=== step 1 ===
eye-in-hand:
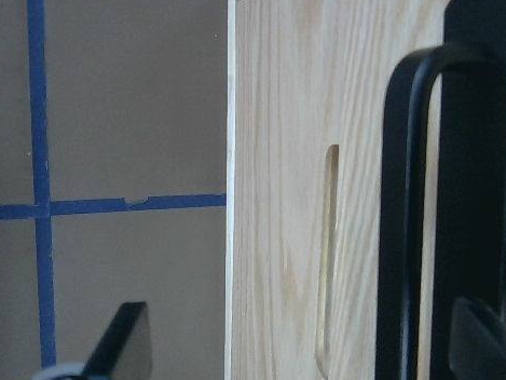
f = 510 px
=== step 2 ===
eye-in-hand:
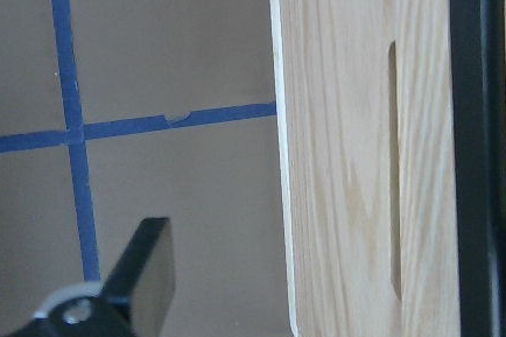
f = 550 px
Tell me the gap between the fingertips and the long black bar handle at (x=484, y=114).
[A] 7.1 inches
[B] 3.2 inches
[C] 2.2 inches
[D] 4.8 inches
[C] 2.2 inches
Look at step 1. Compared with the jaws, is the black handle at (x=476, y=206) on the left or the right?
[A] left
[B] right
[B] right
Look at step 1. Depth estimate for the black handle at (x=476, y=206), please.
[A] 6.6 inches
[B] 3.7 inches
[A] 6.6 inches
